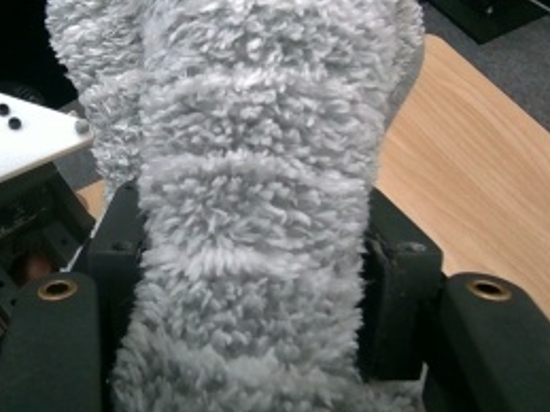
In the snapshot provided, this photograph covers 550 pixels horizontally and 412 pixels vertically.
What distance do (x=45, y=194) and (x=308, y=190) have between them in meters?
0.165

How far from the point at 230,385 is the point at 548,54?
1.506 metres

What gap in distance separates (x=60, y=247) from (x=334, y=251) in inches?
6.48

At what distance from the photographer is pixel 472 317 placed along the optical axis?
69 mm

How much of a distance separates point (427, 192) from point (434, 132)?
6.9 cm

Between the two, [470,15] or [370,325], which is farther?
[470,15]

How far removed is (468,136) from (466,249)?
0.389 ft

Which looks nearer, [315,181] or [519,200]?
[315,181]

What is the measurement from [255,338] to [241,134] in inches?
1.22

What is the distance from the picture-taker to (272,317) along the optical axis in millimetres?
72

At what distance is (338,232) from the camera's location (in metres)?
0.074

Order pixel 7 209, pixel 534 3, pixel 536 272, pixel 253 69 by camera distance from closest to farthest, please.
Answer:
pixel 253 69 → pixel 7 209 → pixel 536 272 → pixel 534 3

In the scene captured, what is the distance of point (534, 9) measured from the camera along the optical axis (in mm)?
1380

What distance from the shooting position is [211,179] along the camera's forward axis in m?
0.070

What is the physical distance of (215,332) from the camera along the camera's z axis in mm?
70

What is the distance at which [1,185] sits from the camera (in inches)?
6.18

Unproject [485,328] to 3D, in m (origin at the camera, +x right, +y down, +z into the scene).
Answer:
(0.028, 0.016, 0.067)

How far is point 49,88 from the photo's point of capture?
117.4 centimetres

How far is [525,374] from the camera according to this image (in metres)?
0.060

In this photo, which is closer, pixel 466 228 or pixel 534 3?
pixel 466 228

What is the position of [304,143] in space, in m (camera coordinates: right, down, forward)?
(0.004, -0.010, 0.071)

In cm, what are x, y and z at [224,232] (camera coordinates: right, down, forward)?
(-0.8, 0.4, 7.1)

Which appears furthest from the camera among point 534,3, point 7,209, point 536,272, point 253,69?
point 534,3
